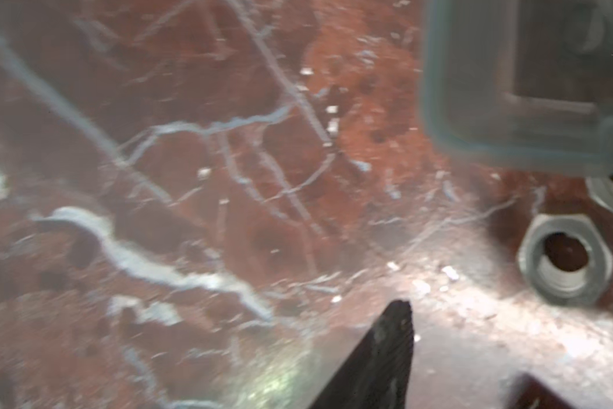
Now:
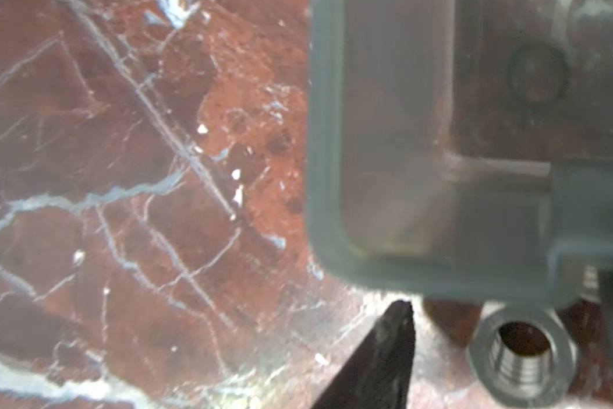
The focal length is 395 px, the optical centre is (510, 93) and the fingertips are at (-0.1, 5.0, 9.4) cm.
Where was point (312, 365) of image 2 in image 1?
[385, 270]
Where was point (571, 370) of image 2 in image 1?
[605, 279]
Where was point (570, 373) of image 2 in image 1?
[605, 282]
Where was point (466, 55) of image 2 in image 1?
[527, 12]
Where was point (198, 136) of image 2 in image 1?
[303, 76]
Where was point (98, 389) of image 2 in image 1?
[213, 281]
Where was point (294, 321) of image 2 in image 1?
[373, 233]
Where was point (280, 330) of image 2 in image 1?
[361, 239]
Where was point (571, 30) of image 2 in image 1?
out of view
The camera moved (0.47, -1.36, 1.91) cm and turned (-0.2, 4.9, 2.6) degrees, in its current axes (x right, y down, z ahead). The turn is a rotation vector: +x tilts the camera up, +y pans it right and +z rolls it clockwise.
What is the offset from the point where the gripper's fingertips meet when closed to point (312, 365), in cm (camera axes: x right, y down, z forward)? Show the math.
Same point in image 1: (385, 270)
Lens distortion: small
Without the rotation = (385, 270) rotated by (0.2, -4.9, -2.6) degrees = (355, 280)
Shift in y = 280 - 365 = -85 px
Pixels from centre = 280 - 93 = 187 px
Depth = (focal length * move down - pixels from centre * move ahead) / shift = (395 * (-1.36) - 187 * 1.91) / (-85) = (-537.2 - 357.17) / (-85) = -894.37 / (-85) = 10.5 cm
Right of the camera ~ -5.3 cm
Down from the camera ~ 6.8 cm
Offset = (right, down, depth) - fingertips = (-5.3, 6.8, 10.5) - (-0.1, 5.0, 9.4) = (-5.2, 1.8, 1.1) cm
Would closing now pinch that exact spot? no
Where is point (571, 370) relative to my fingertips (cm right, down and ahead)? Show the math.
Same point in image 1: (605, 279)
Lens distortion: small
Without the rotation = (605, 279) rotated by (0.2, -4.9, -2.6) degrees = (578, 270)
Shift in y = 270 - 370 = -100 px
Pixels from centre = 270 - 93 = 177 px
Depth = (focal length * move down - pixels from centre * move ahead) / shift = (395 * (-1.36) - 177 * 1.91) / (-100) = (-537.2 - 338.07) / (-100) = -875.27 / (-100) = 8.8 cm
Right of the camera ~ 1.4 cm
Down from the camera ~ 5.8 cm
Offset = (right, down, depth) - fingertips = (1.4, 5.8, 8.8) - (-0.1, 5.0, 9.4) = (1.5, 0.8, -0.6) cm
Would closing now pinch that exact spot? yes
